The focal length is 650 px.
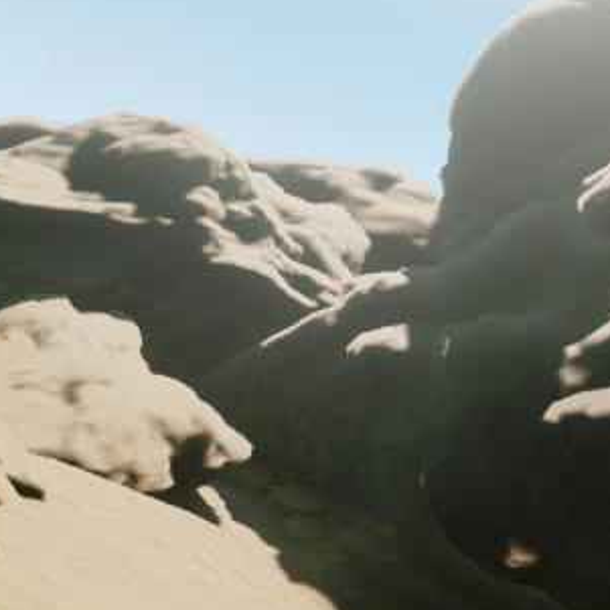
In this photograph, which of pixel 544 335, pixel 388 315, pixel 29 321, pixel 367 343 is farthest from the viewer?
pixel 388 315

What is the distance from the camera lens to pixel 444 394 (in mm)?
38869

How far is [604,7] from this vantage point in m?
61.5

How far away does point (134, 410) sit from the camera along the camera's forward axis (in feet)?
106

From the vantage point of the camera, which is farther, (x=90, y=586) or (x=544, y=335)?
(x=544, y=335)

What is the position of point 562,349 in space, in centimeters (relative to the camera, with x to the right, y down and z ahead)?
(1250, 208, 3089)

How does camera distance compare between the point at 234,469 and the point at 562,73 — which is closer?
the point at 234,469

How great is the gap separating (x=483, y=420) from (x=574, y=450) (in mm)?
6668

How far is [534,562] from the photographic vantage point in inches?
950

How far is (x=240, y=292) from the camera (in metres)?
56.6

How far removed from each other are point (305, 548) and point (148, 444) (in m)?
12.4

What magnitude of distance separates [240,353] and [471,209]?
110 ft

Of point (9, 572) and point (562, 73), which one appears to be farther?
point (562, 73)

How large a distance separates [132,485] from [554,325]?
22361 mm

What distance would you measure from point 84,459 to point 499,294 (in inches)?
1105

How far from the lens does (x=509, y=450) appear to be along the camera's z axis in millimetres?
31005

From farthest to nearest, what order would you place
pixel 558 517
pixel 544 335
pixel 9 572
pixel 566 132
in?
pixel 566 132 → pixel 544 335 → pixel 558 517 → pixel 9 572

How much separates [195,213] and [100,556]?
153ft

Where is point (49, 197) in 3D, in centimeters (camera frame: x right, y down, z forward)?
(-1735, -748, 4494)

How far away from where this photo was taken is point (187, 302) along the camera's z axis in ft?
186

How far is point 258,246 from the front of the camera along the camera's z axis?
5940 cm

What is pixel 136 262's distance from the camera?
5134cm

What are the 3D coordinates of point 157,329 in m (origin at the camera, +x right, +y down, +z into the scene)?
(-13.01, 2.00, 58.57)
